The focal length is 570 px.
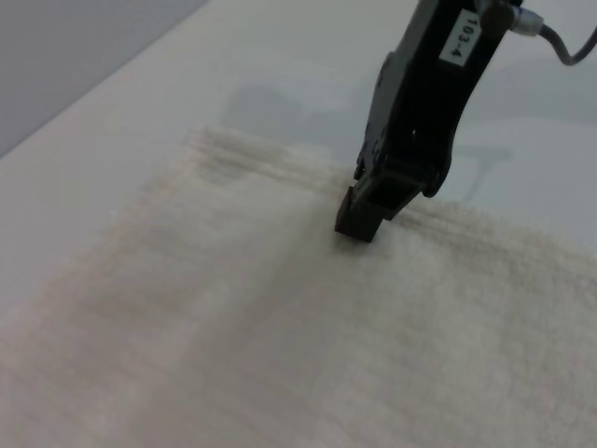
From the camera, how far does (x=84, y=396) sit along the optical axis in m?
0.24

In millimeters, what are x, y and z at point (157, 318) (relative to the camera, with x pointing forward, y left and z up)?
(268, 64, -43)

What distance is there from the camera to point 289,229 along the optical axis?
0.30 meters

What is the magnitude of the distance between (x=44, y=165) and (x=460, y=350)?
276 mm

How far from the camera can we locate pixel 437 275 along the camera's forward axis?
263 millimetres

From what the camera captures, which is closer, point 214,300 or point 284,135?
point 214,300

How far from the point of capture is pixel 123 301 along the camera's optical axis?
278mm

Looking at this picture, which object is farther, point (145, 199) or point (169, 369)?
point (145, 199)

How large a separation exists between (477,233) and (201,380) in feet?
0.48

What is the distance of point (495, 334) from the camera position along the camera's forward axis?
0.24 metres

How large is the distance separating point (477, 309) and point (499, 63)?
0.642 feet

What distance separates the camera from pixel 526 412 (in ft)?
0.71

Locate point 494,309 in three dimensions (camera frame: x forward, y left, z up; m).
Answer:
(0.247, -0.087, -0.036)

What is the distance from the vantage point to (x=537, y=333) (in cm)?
23.7

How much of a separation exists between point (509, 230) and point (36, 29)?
12.15 inches

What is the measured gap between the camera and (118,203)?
329mm

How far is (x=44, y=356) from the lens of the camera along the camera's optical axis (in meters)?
0.26

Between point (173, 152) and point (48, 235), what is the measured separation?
0.09 meters

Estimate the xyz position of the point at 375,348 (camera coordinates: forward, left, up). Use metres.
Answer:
(0.242, -0.035, -0.052)

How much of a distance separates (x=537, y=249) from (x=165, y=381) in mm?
178
